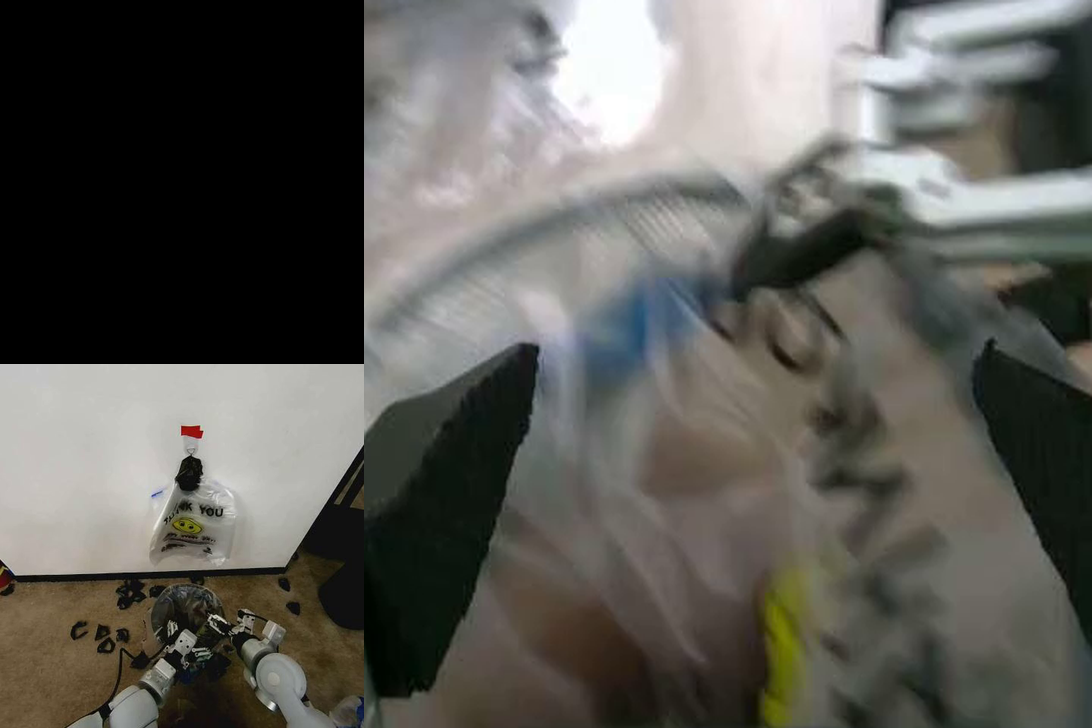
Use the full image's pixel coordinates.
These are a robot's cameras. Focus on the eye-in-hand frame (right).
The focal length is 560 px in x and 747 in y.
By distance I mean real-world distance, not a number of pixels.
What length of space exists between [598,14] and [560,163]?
8.1cm

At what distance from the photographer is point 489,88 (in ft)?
1.155

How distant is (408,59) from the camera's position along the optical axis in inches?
12.80

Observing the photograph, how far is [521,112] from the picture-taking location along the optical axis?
36.8 centimetres

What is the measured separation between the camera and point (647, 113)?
0.393 m

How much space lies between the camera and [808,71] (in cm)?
58.5

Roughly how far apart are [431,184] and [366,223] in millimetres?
45

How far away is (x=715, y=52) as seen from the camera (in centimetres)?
50.1

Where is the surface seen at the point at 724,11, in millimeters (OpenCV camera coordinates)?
(-3, -233, 491)

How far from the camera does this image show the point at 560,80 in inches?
14.50

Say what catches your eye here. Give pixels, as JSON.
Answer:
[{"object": "crinkled garbage bag", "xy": [651, 335]}]

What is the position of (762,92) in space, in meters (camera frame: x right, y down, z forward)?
(0.034, -0.202, 0.556)

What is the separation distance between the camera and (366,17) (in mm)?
307

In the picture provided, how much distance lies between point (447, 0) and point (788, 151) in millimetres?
372

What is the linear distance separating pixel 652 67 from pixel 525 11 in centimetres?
8.4
